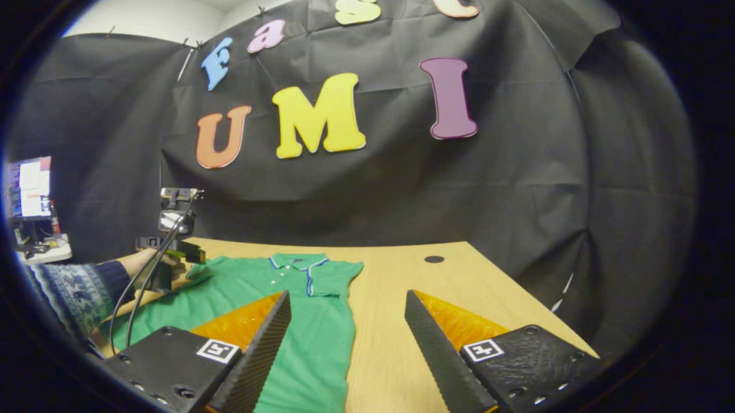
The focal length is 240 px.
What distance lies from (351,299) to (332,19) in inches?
45.36

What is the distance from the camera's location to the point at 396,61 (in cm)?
64.7

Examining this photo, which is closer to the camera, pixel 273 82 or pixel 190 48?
pixel 273 82

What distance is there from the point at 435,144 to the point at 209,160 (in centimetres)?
92.5

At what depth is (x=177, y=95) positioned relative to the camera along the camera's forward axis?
880 millimetres

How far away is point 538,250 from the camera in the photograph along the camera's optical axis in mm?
553

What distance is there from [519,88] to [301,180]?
2.800 ft

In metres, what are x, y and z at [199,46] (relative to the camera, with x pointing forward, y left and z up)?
(0.874, 1.121, 1.234)

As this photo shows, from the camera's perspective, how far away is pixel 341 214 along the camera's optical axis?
79.5 centimetres

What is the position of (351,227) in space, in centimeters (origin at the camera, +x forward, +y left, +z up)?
(80.0, 5.6, -8.4)

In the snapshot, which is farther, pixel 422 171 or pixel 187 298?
pixel 422 171

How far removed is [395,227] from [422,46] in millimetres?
741

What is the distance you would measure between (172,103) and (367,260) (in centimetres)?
145.7

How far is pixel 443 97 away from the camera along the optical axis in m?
0.628

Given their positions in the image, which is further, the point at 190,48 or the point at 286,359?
the point at 190,48

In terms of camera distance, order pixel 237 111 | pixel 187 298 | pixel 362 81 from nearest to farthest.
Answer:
pixel 187 298, pixel 362 81, pixel 237 111

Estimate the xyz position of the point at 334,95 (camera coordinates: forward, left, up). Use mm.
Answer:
(720, 109, 440)

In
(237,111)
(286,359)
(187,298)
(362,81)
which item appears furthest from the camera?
(237,111)

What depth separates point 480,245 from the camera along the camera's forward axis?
0.688 meters

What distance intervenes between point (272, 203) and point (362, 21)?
92.4 centimetres

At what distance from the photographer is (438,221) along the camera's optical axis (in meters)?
0.733

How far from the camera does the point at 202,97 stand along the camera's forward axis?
0.871 metres

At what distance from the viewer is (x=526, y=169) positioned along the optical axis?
0.583 meters
